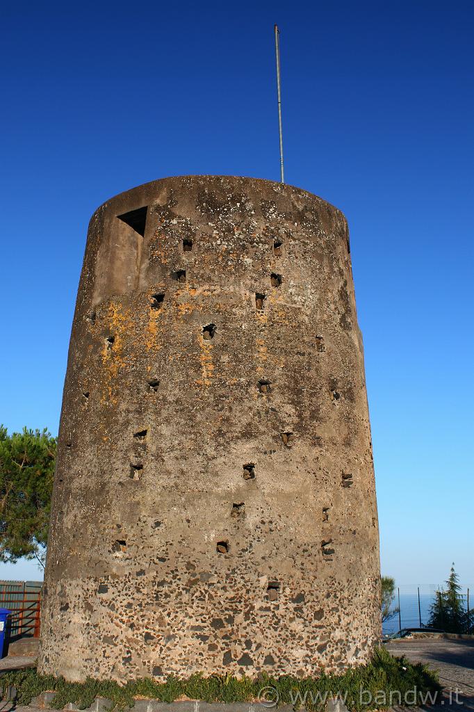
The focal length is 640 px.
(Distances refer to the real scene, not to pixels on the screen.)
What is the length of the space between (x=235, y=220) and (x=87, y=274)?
2689mm

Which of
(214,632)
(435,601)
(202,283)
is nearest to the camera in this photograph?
(214,632)

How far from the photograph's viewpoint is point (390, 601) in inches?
1264

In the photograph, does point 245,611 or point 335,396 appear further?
point 335,396

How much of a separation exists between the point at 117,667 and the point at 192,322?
15.1 feet

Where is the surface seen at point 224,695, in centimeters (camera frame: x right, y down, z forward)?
(-15, 399, 753)

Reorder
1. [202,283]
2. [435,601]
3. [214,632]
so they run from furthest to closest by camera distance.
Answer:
[435,601]
[202,283]
[214,632]

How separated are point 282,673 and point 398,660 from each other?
2205 mm

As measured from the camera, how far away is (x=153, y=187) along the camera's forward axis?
32.9ft

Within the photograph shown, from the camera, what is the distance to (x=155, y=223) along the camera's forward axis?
9773mm

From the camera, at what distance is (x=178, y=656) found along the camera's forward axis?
25.8ft

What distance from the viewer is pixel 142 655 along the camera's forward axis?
7930 mm

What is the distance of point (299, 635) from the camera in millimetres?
8133

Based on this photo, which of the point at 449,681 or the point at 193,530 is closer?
the point at 193,530

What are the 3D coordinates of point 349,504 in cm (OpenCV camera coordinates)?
(160, 212, 915)

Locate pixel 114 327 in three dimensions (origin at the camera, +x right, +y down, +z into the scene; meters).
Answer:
(-1.85, -0.44, 9.69)

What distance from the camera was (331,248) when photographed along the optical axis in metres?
10.3

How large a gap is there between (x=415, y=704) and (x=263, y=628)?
91.3 inches

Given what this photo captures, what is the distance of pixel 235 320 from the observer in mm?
9172

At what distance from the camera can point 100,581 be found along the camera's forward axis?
27.8ft

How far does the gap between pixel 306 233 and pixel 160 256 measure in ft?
7.56

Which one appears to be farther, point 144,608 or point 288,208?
point 288,208

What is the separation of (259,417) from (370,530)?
2.53 meters
